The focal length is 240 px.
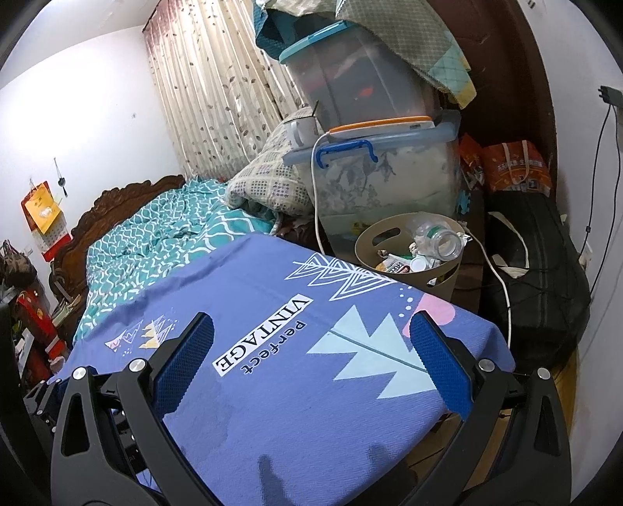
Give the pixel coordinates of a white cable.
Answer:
[315,203]

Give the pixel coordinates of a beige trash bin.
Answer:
(389, 230)

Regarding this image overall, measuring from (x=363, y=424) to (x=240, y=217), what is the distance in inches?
31.73

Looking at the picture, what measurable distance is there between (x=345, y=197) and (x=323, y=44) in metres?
0.413

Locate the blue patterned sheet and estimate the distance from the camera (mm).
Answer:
(295, 389), 223 mm

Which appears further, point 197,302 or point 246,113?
point 246,113

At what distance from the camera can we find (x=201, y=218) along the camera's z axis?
1.204 meters

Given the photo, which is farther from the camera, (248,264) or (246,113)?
(246,113)

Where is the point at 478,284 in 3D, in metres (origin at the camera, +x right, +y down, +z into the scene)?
(0.429, 0.087, 0.503)

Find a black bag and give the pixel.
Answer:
[537,272]

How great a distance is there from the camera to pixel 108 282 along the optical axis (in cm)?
86.6

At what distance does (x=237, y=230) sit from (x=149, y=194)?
180.2 centimetres

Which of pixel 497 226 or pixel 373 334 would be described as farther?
pixel 497 226

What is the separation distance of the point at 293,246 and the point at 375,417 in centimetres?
42.2

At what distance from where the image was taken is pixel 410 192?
50.1 cm

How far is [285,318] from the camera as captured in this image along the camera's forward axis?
33.0 centimetres

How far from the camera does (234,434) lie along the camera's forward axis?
0.186 meters

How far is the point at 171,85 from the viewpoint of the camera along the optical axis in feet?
5.364

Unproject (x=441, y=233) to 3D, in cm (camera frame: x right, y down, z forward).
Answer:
(16.8, -2.2, 27.9)

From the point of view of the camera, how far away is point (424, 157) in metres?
0.437

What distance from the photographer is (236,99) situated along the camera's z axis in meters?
1.386

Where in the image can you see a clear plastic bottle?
(437, 237)
